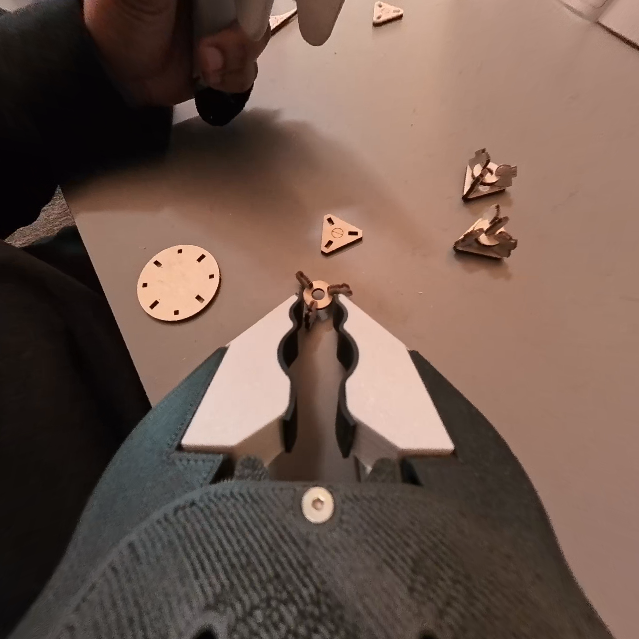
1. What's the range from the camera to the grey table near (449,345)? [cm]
15.2 cm
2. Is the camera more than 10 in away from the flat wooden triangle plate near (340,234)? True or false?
false
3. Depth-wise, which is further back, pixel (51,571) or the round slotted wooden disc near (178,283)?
the round slotted wooden disc near (178,283)
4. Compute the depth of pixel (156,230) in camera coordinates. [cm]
18.7 cm
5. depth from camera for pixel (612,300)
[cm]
15.4 cm
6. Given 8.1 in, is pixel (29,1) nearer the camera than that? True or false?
false
